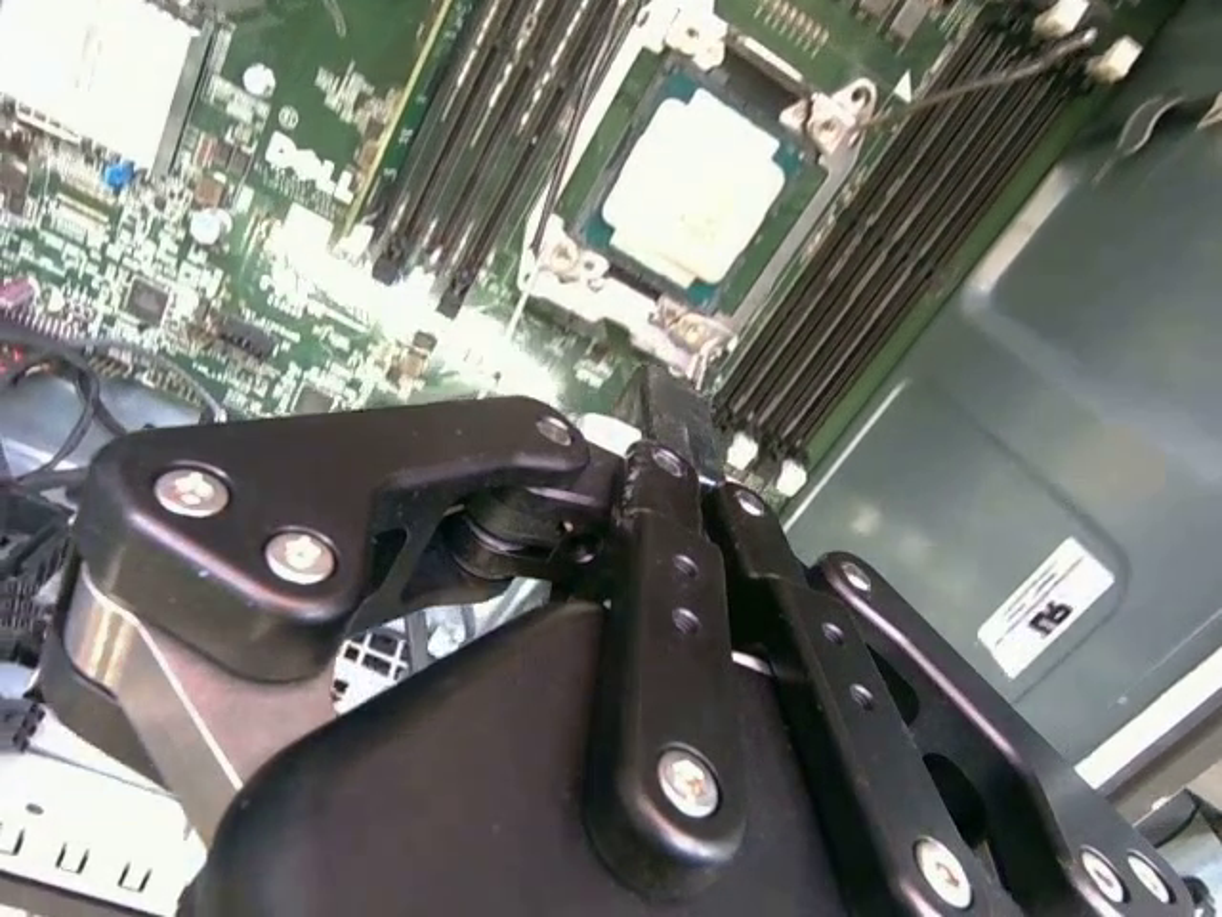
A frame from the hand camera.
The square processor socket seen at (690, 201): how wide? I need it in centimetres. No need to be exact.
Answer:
4
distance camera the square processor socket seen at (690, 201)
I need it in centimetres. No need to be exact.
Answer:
22
